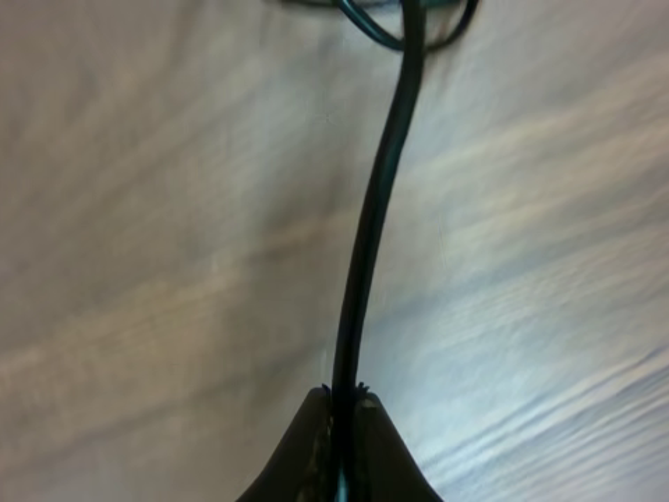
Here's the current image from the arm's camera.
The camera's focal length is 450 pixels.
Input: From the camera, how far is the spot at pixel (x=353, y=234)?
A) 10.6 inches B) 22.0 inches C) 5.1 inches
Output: A
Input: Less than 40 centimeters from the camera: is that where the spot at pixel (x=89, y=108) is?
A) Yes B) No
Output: A
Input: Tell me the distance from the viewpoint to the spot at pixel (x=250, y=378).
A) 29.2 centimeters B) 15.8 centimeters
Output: A
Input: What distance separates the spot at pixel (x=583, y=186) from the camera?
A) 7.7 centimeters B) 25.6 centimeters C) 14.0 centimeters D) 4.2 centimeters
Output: B
